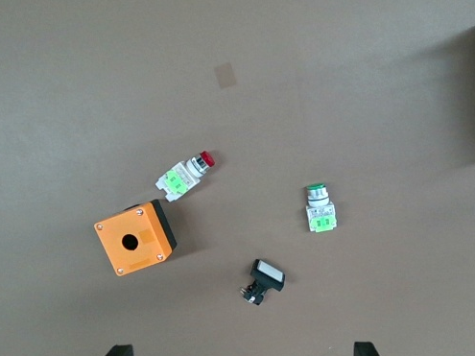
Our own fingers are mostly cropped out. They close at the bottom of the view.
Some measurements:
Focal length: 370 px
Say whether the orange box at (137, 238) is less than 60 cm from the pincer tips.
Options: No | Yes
Yes

